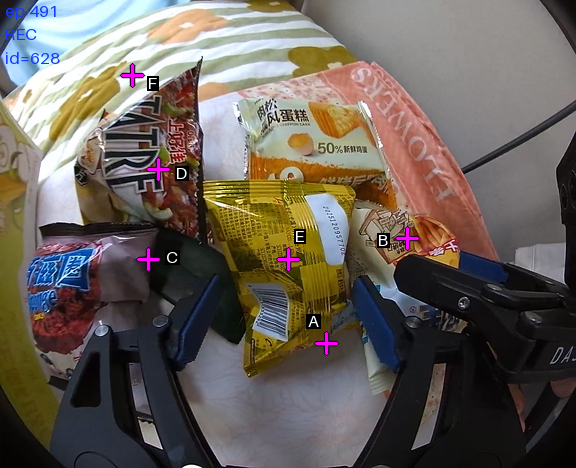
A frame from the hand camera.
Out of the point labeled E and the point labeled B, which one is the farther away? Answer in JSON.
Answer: {"value": "point labeled B"}
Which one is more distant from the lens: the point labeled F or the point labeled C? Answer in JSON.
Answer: {"value": "point labeled F"}
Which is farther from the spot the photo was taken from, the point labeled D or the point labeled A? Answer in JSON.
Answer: {"value": "point labeled A"}
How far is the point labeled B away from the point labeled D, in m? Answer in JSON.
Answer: {"value_m": 0.15}
